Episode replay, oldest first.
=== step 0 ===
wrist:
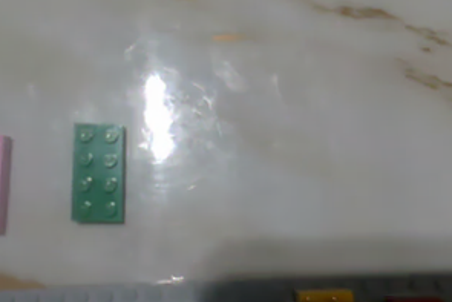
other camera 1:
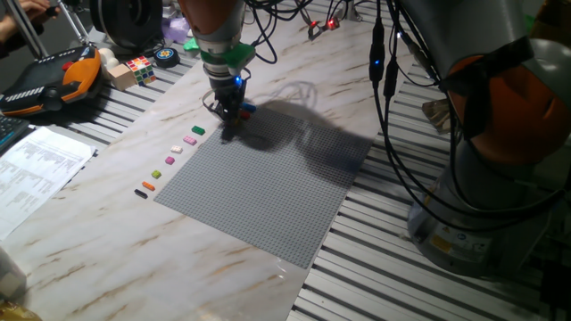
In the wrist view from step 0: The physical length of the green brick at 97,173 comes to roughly 3.2 centimeters.
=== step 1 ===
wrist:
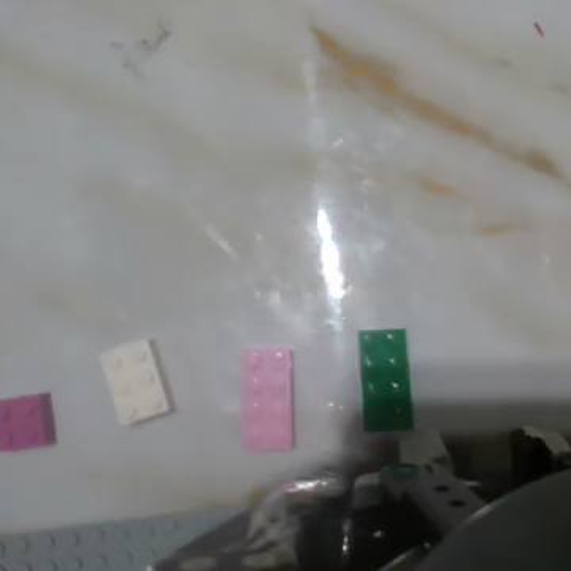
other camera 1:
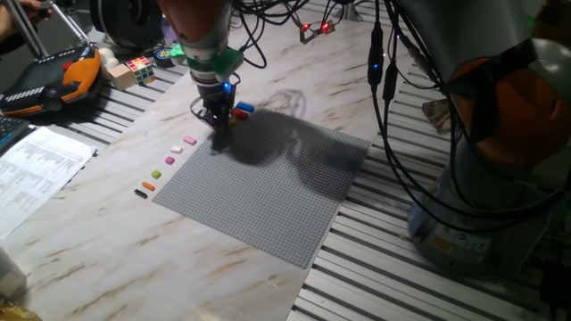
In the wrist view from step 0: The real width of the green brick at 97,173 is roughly 1.7 centimeters.
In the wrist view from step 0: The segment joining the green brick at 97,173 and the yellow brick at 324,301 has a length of 8.3 centimeters.
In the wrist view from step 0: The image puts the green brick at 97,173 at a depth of 22.5 centimeters.
